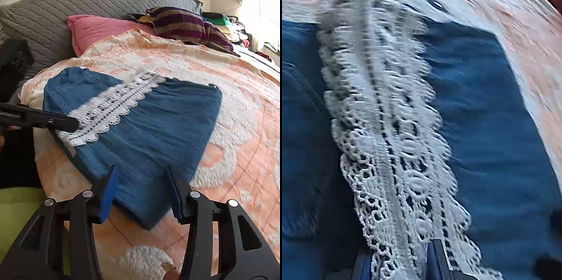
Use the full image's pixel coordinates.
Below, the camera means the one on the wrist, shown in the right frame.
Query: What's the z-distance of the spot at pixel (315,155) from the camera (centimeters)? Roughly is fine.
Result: approx. 14 centimeters
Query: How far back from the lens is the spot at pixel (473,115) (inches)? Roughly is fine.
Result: approx. 9 inches
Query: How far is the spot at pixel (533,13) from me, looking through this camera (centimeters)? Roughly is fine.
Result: approx. 61 centimeters
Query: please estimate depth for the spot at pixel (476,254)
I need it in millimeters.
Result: approx. 147 millimeters
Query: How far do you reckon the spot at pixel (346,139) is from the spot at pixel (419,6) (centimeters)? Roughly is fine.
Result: approx. 24 centimeters
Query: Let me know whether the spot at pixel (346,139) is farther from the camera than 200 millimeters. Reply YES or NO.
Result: NO
